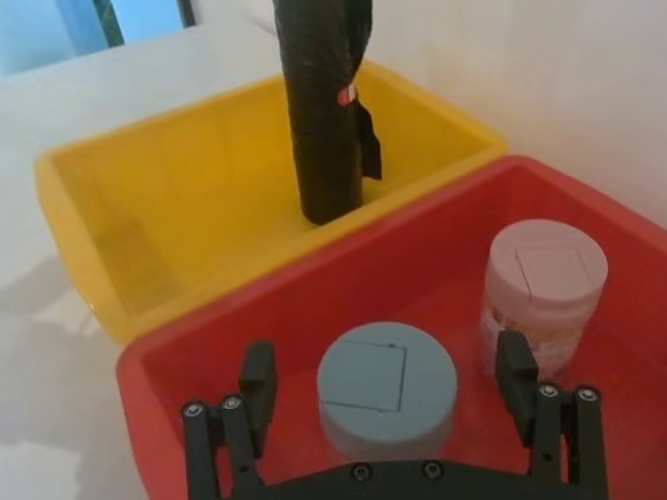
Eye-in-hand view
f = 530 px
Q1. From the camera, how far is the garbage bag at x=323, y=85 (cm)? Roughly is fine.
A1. 29

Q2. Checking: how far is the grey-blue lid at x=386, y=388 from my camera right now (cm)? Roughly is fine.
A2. 18

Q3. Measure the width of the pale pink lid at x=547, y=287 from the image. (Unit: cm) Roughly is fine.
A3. 5

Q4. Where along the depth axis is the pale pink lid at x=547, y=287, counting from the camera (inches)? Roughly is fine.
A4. 8

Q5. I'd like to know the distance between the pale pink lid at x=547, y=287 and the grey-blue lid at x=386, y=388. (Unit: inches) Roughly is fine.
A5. 3

